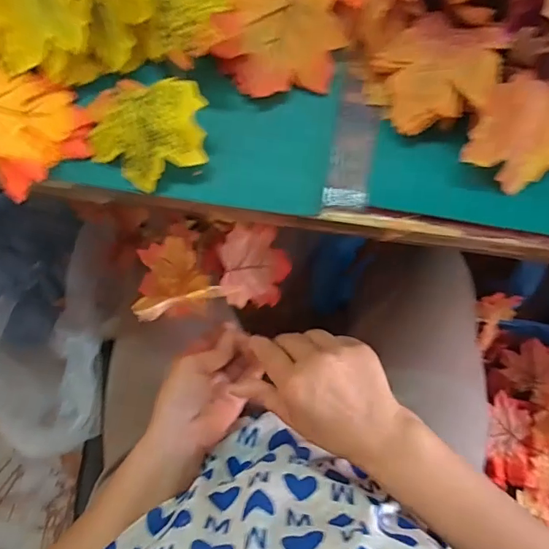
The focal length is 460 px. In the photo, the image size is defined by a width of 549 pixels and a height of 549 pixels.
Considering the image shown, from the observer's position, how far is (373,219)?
1.165ft

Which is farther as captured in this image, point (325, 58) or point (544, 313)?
point (544, 313)

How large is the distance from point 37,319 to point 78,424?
1.400 feet

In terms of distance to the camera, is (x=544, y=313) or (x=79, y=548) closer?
(x=79, y=548)

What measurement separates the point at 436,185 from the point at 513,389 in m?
0.530

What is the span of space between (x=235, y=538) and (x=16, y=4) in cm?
39.4

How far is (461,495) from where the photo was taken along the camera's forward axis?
1.033ft

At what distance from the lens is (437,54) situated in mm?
340

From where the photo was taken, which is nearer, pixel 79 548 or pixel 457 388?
pixel 79 548

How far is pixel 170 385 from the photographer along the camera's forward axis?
388 mm

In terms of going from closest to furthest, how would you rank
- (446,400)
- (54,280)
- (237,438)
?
(237,438), (446,400), (54,280)

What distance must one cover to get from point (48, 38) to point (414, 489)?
16.37 inches

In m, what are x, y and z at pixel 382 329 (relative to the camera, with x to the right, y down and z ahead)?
(0.135, 0.070, 0.582)

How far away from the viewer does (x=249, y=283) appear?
1.683ft

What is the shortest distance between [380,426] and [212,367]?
152 millimetres

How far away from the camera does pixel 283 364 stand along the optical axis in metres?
0.356

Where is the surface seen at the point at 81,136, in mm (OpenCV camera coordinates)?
(-148, -105, 355)

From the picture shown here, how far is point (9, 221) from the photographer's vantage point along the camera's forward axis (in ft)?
2.443

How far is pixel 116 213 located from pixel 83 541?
0.502m

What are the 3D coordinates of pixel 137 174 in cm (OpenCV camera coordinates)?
(-10.4, -7.5, 34.9)

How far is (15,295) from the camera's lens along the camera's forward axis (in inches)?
25.85

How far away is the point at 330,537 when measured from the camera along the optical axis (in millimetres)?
273

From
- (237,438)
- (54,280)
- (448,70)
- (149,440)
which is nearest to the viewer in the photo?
(448,70)
